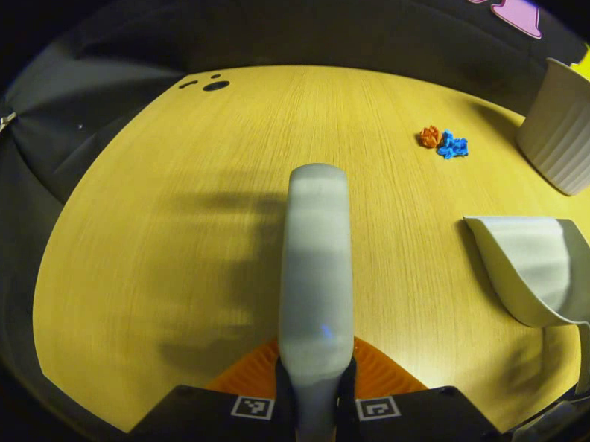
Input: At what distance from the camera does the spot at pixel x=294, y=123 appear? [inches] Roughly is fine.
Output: 11
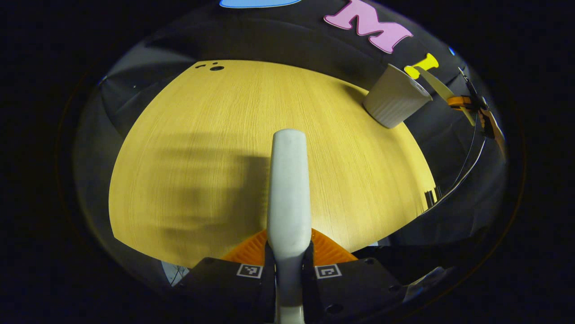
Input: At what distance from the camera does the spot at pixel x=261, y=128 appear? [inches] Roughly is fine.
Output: 9
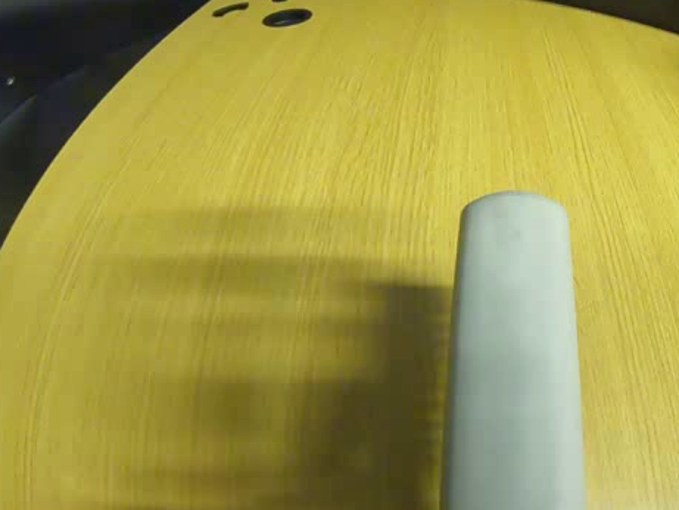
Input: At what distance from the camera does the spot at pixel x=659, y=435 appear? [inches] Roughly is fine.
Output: 6
